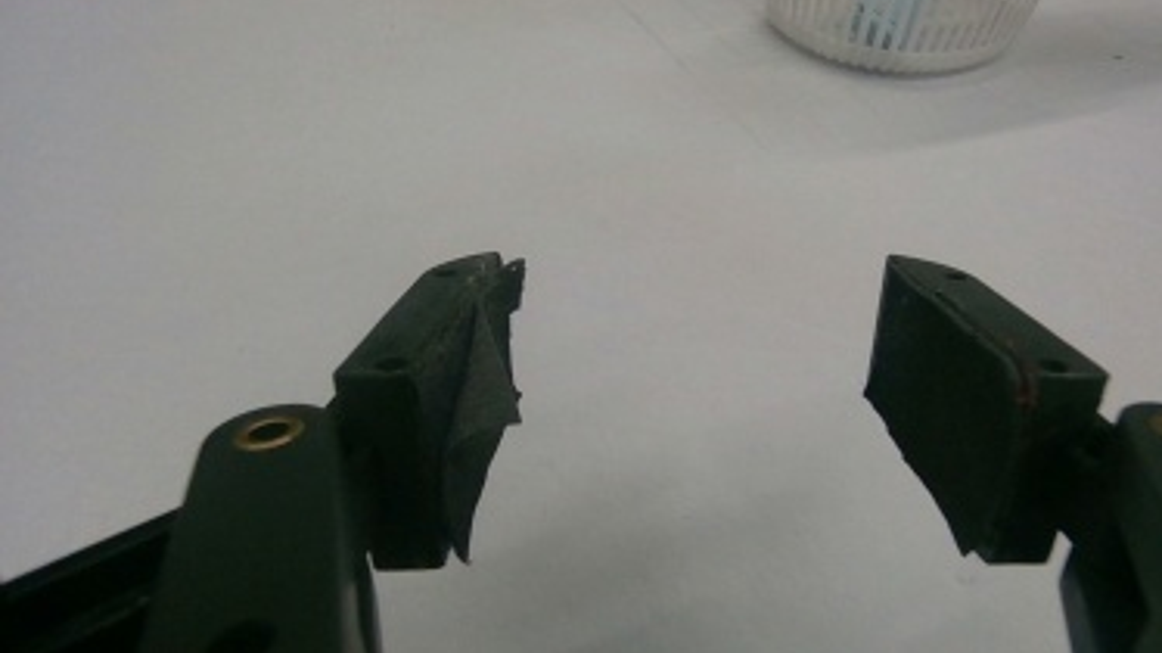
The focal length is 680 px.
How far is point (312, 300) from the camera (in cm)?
18.2
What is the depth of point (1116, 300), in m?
0.208
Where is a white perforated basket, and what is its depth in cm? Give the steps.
Location: (883, 23)
Endpoints: (772, 23), (1023, 23)
Apparent size = 1023 - 772 = 251 px
True size: about 11.0 cm
Distance from the camera = focal length * true size / apparent size = 680 * 11.0 / 251 = 29.8 cm
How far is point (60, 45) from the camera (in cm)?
26.2
